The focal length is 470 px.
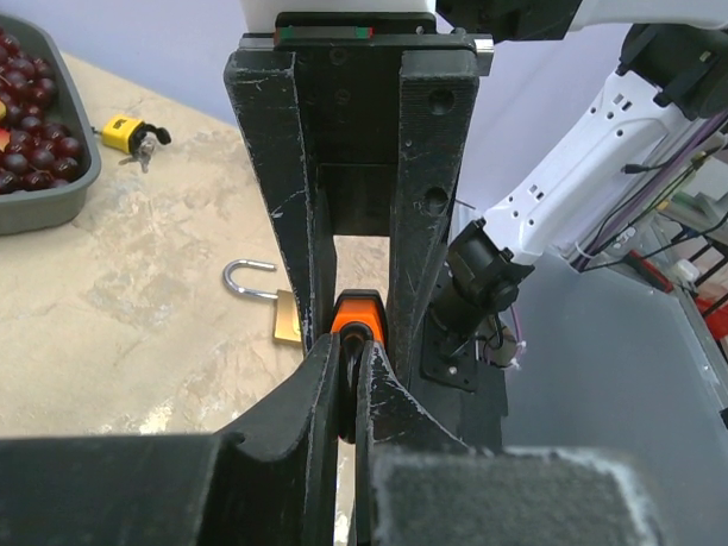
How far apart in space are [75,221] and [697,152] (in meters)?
0.845

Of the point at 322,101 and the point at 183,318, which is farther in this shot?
the point at 183,318

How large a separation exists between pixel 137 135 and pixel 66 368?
32.5cm

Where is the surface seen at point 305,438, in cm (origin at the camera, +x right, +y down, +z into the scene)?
(-0.9, 2.6, 7.4)

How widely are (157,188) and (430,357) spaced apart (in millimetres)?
387

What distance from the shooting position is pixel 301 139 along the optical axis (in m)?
0.145

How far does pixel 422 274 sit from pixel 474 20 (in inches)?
5.33

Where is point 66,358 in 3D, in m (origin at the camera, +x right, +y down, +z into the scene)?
(-0.252, 0.072, 0.395)

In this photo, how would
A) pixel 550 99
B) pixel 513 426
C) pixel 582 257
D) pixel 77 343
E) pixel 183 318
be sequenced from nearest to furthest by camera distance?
pixel 77 343 → pixel 183 318 → pixel 513 426 → pixel 550 99 → pixel 582 257

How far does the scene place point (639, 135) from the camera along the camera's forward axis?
394 millimetres

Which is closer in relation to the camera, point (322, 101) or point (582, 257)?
point (322, 101)

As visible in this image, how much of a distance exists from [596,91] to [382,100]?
64.5cm

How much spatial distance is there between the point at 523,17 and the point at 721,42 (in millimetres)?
232

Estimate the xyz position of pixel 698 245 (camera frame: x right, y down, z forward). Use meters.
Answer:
(1.380, -0.113, 1.850)

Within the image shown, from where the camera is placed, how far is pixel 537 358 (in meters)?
0.610

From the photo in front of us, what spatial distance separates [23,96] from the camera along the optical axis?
526 mm

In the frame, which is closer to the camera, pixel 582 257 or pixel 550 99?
pixel 550 99

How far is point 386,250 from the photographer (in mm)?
658

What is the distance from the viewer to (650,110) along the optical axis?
0.381 metres

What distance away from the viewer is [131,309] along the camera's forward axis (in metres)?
0.449

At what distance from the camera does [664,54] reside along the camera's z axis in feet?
1.211

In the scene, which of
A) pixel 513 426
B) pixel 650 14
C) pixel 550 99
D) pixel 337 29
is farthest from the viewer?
pixel 550 99

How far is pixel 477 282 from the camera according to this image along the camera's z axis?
1.635 ft
